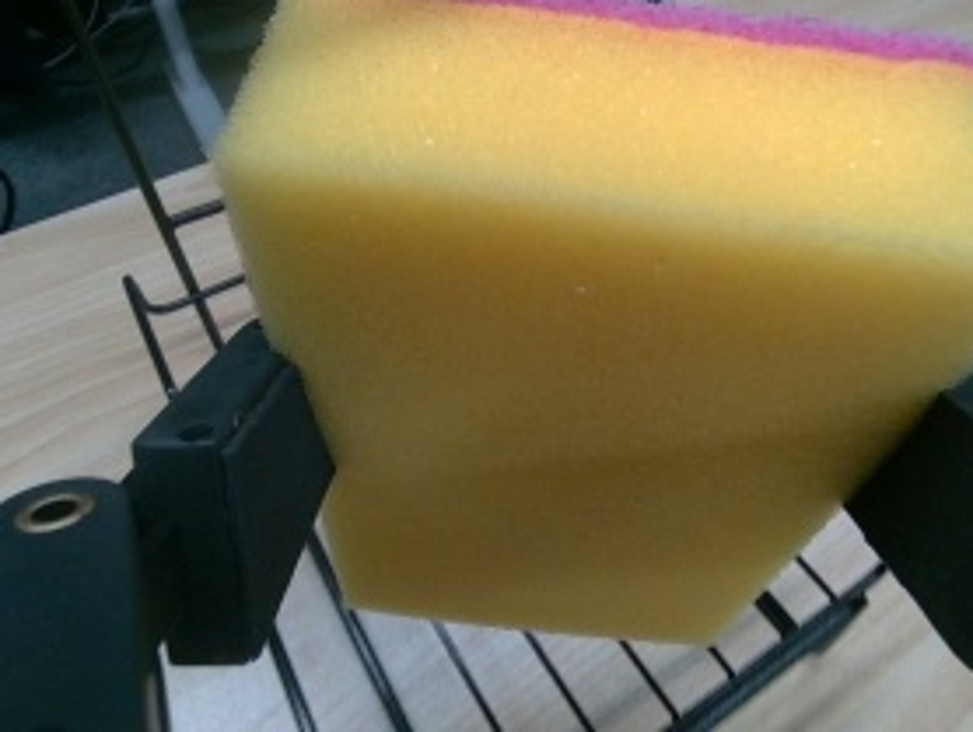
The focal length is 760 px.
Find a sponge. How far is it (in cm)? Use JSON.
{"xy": [642, 232], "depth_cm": 5.2}
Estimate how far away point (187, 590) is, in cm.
6.8
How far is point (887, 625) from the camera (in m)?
0.219
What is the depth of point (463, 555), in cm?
10.1
